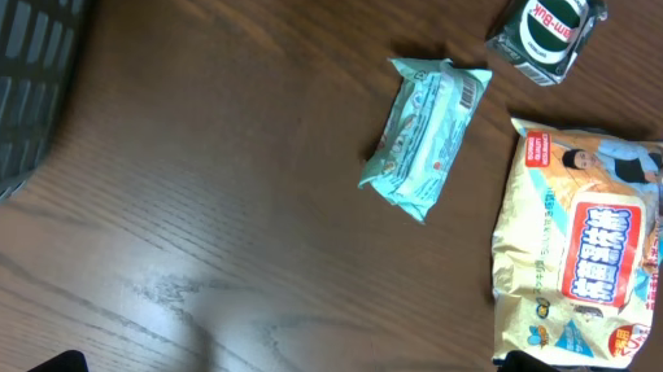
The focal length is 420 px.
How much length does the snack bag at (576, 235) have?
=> 18.5 centimetres
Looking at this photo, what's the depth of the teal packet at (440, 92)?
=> 30.4 centimetres
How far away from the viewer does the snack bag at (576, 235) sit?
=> 32.8 centimetres
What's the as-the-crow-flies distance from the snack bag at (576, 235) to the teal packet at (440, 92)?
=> 15.8 centimetres
